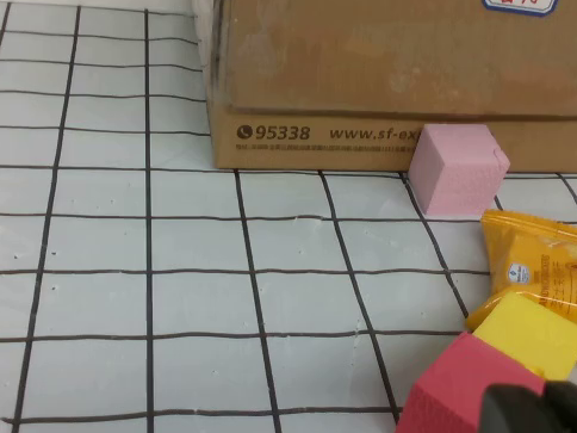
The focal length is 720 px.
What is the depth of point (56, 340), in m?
0.311
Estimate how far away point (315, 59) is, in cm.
37.0
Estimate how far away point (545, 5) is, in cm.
36.2
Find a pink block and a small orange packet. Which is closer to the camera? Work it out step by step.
Pink block: at (460, 166), depth ≈ 38.6 cm
Small orange packet: at (552, 263), depth ≈ 33.8 cm
Compare the depths: 33.8 < 38.6
Answer: small orange packet
